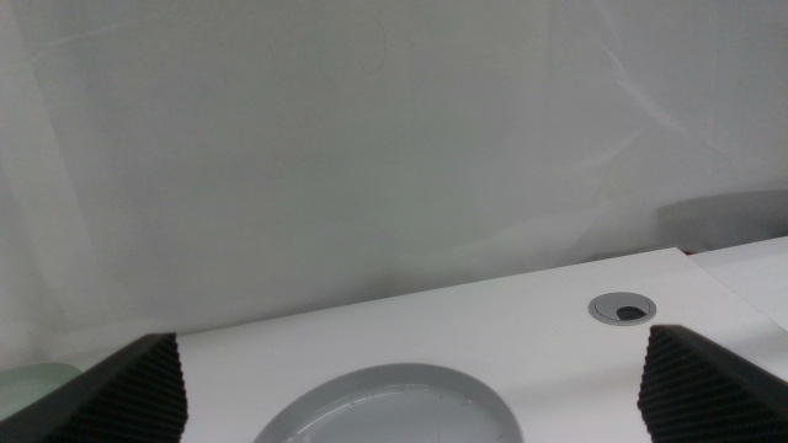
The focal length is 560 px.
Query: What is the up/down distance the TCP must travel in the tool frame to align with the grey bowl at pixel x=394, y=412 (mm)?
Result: 209 down
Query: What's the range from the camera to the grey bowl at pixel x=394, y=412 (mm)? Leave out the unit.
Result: 418
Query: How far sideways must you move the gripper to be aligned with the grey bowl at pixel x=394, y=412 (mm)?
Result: 7 to the left
